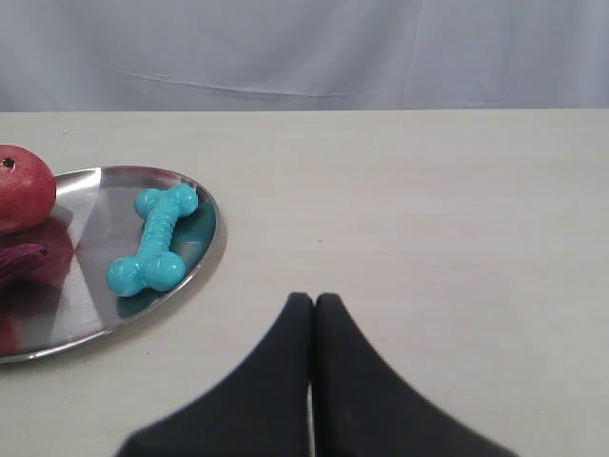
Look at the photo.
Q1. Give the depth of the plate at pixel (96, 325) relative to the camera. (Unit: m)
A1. roughly 0.351m

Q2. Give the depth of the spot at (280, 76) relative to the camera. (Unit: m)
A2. roughly 0.894m

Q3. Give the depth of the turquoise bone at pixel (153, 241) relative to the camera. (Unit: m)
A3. roughly 0.397m

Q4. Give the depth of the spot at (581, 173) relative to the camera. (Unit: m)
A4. roughly 0.512m

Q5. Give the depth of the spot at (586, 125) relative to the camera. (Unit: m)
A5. roughly 0.610m

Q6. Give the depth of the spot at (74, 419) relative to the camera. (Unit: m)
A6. roughly 0.292m

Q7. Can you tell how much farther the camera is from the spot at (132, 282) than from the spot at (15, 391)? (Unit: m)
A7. roughly 0.056m

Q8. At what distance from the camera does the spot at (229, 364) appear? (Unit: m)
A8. roughly 0.321m

